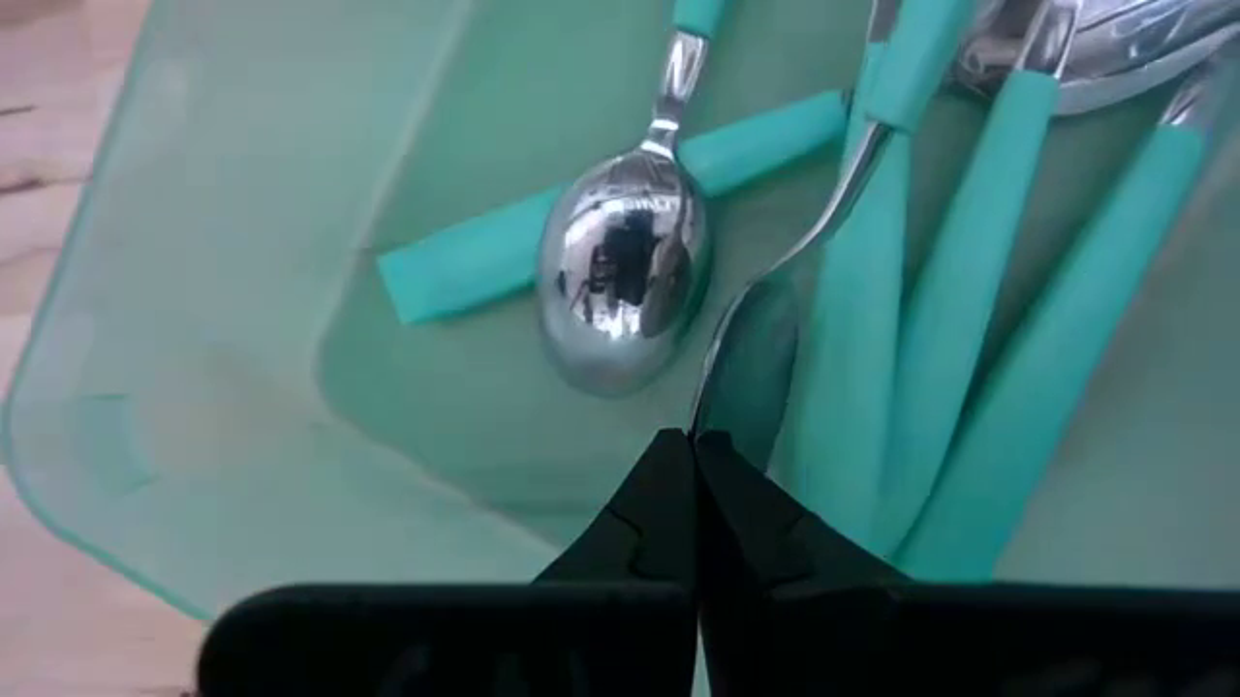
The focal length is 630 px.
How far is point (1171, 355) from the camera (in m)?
0.126
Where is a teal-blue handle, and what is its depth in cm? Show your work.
Pixel: (1039, 380)
Edges: (1018, 334), (1092, 373)
Span in the image = sqrt((1092 - 1018)^2 + (373 - 334)^2) = 84 px
Physical span: about 1.6 cm
Depth = focal length * physical span / span in the image = 630 * 1.6 / 84 = 12.0 cm
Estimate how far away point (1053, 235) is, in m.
0.131
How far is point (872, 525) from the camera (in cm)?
12.7
